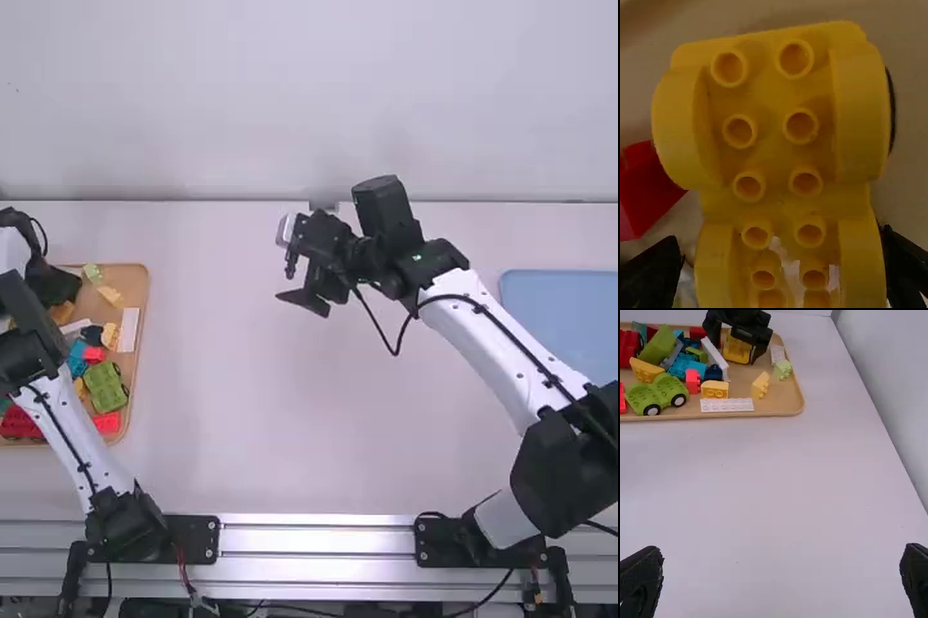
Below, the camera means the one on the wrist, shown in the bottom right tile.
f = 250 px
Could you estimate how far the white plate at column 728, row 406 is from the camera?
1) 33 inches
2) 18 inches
2)
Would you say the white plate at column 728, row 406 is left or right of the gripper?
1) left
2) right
1)
